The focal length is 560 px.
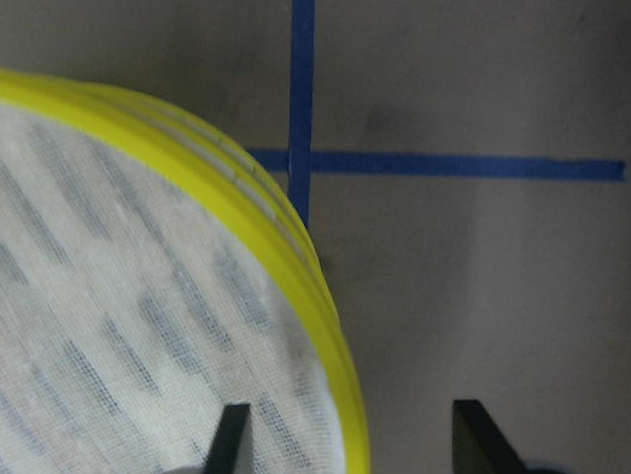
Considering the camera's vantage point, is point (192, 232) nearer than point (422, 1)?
Yes

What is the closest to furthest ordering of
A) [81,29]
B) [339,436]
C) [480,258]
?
[339,436]
[81,29]
[480,258]

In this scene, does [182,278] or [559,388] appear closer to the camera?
[182,278]

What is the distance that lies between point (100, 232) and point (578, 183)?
214 millimetres

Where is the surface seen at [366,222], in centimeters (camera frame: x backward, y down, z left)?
(-26.2, -0.7, -2.4)

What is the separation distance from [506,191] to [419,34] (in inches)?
3.27

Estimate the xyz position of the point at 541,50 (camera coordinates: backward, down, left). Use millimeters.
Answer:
(-250, -84, -102)

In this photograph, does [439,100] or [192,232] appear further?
[439,100]

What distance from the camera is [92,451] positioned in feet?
0.60

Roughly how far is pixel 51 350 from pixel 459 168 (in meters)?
0.18

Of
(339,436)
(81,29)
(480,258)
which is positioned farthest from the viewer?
(480,258)

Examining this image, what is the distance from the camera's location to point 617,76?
25.5 cm

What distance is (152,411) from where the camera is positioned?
0.593ft

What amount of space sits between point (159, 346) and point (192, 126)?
0.269 feet

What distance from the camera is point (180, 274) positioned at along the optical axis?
172 mm

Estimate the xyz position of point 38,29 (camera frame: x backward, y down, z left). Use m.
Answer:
(-0.233, -0.088, 0.118)

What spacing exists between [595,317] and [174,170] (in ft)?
0.78

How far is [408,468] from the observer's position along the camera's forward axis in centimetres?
29.2

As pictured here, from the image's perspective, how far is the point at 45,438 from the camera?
7.10 inches

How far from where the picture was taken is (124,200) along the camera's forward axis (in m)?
0.17

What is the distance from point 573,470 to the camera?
0.977 ft

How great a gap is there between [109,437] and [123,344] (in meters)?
0.03

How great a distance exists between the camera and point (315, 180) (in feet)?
0.84
